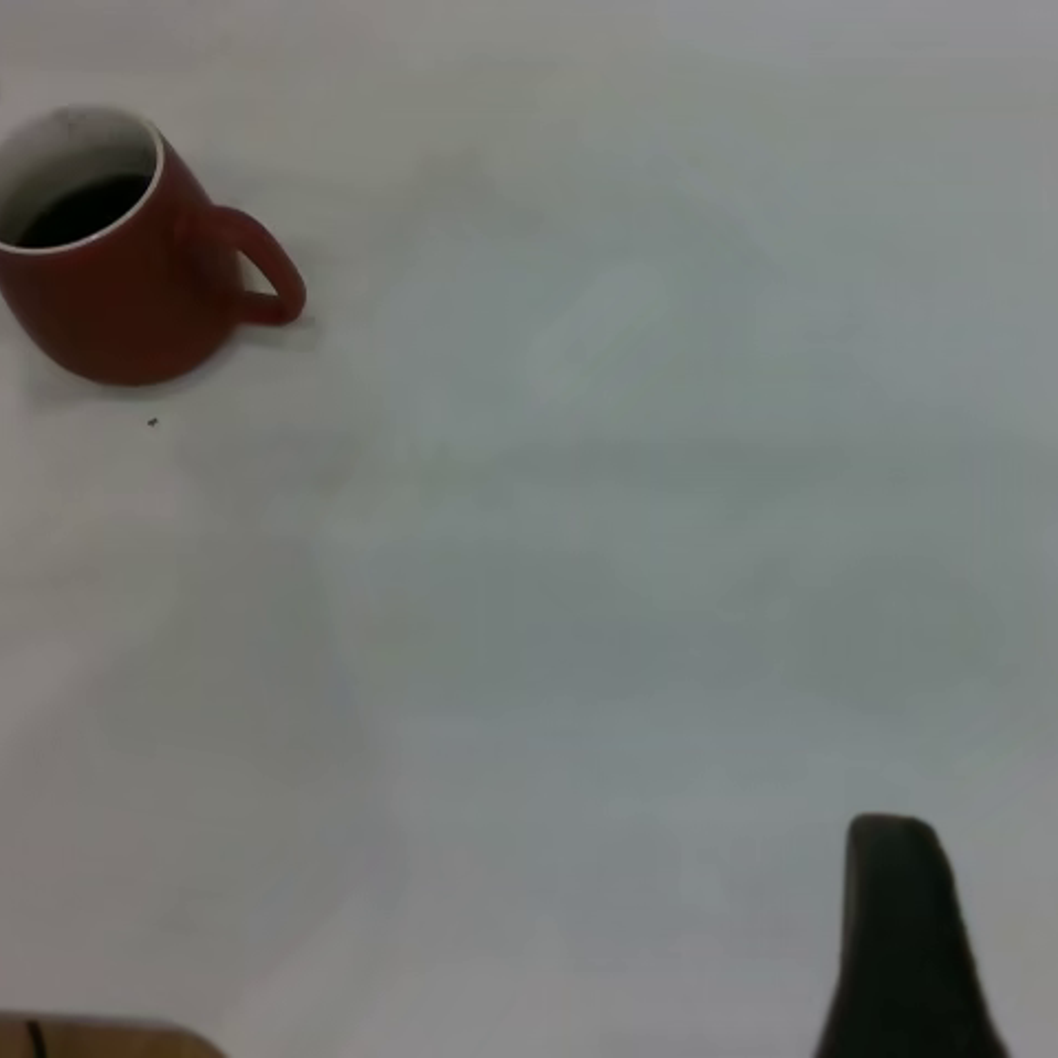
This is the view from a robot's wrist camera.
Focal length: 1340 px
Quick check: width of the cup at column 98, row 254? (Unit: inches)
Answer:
3.5 in
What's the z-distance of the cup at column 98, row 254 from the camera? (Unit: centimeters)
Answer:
51.1 cm
